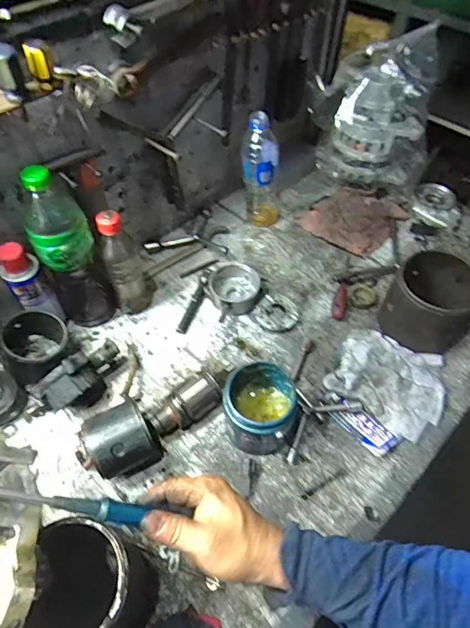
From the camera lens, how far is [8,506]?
1.137 feet

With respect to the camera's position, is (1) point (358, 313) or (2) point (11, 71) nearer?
(2) point (11, 71)

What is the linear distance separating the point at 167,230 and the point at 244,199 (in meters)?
0.17

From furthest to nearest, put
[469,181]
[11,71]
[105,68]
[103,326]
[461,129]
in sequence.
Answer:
1. [469,181]
2. [461,129]
3. [103,326]
4. [105,68]
5. [11,71]

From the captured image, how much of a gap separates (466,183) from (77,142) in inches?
61.64

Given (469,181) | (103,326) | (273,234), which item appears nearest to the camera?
(103,326)

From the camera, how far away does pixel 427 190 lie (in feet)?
2.93

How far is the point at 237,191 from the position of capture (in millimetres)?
887

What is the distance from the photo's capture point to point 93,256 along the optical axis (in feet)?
2.02

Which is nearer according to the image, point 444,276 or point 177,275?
point 444,276

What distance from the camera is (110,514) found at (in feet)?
1.20

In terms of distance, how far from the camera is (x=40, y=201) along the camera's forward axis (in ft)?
1.71

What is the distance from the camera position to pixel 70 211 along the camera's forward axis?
0.55 meters

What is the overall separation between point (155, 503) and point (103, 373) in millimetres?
303

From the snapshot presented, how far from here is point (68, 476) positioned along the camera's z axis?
0.56 metres

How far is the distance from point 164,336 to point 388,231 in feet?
1.53

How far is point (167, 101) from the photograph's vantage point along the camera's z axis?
63.2cm

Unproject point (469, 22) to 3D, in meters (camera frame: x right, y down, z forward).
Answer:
(0.723, -0.897, 1.317)

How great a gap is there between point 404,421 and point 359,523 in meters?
0.15

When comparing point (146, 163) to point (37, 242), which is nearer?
point (37, 242)

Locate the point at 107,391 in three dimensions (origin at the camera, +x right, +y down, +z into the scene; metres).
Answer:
(-0.189, 0.115, 0.635)

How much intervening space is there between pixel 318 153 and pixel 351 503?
66.7cm

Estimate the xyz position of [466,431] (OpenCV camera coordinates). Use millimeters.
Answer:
(805, 406, 1484)
